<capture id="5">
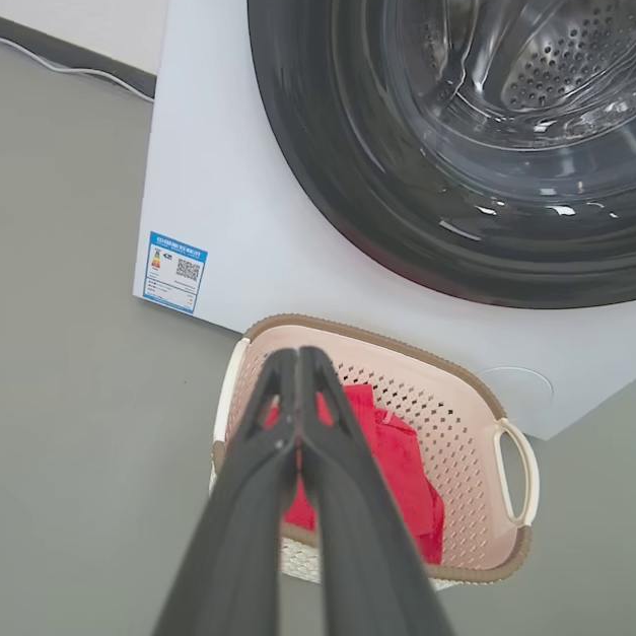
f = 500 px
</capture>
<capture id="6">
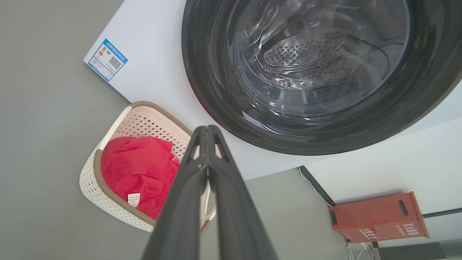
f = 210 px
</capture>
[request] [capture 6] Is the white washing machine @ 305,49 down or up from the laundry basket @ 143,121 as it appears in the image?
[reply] Up
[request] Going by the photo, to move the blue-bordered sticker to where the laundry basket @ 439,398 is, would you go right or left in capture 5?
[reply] Right
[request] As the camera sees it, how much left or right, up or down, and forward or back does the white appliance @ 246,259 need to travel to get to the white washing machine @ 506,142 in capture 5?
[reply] 0.258 m to the right, 0.092 m up and 0.130 m back
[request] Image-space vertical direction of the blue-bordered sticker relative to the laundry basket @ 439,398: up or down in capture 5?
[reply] Up
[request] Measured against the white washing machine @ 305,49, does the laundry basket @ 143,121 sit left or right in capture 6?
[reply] Left
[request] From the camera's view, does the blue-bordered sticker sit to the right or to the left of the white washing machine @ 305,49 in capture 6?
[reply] Left
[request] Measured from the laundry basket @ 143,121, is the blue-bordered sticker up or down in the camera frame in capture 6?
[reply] Up
